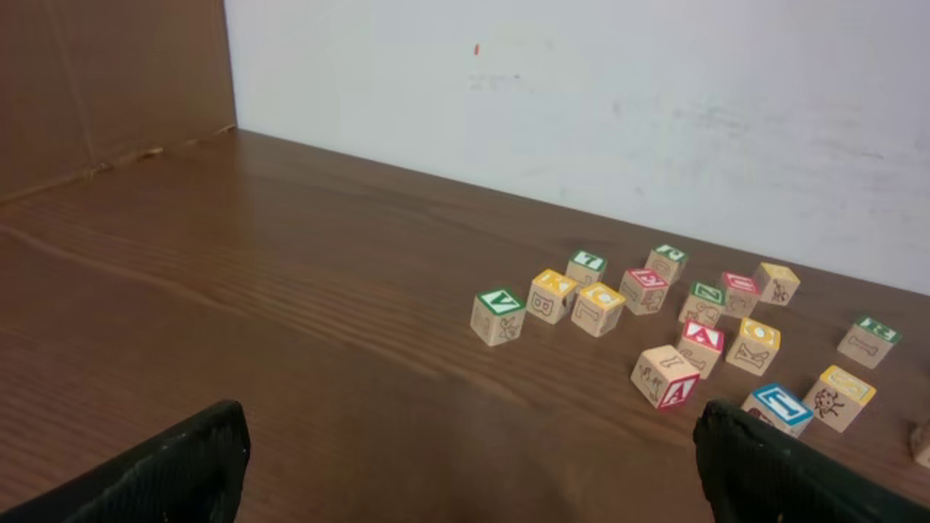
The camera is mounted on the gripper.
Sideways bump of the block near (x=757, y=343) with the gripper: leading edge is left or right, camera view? Right.
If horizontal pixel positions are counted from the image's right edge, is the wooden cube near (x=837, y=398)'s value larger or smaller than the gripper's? Smaller.
